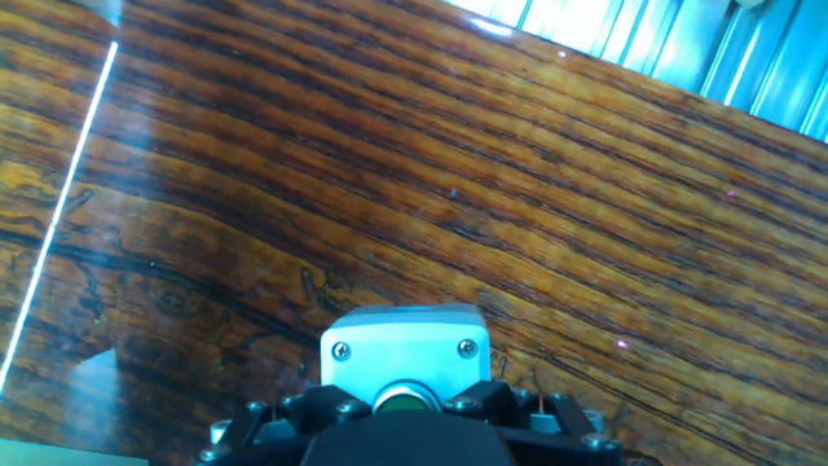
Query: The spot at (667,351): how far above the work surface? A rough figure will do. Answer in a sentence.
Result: It's 0 mm up.
